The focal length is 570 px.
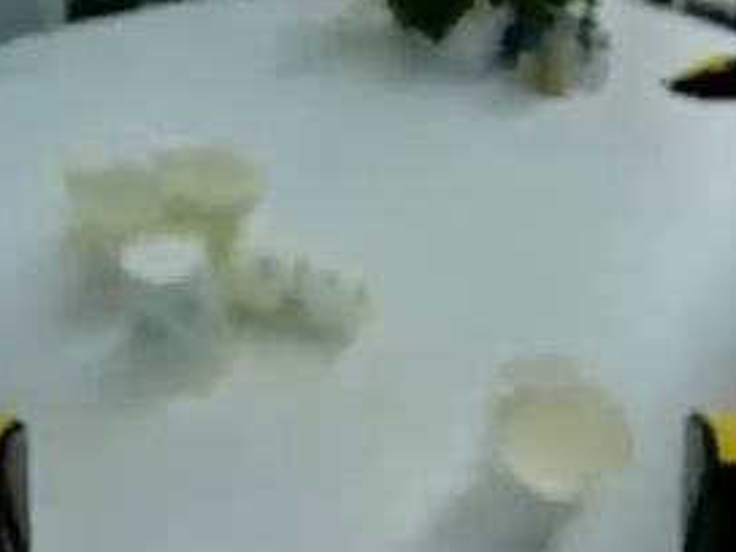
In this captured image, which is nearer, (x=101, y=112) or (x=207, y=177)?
(x=207, y=177)

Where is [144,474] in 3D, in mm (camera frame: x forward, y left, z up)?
(295, 122, -116)

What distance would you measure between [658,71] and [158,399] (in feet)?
3.576

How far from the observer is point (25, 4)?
0.860 m

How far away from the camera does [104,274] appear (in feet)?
1.367

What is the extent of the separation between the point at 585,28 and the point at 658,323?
591mm

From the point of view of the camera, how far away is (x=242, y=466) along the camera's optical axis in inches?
12.20

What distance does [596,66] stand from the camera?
2.715 feet

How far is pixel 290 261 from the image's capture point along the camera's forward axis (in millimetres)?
367

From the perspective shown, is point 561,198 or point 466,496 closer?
point 466,496

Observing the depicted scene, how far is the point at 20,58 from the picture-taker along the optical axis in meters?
0.795

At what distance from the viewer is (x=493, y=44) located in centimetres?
85.4

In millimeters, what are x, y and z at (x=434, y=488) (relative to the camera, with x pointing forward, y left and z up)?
(310, -38, -121)

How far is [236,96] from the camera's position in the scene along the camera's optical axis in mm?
708

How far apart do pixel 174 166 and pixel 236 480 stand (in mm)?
223

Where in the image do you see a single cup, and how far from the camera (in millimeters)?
(561, 437), 245 millimeters

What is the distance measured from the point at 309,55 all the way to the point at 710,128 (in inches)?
26.02

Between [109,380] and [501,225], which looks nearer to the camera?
[109,380]
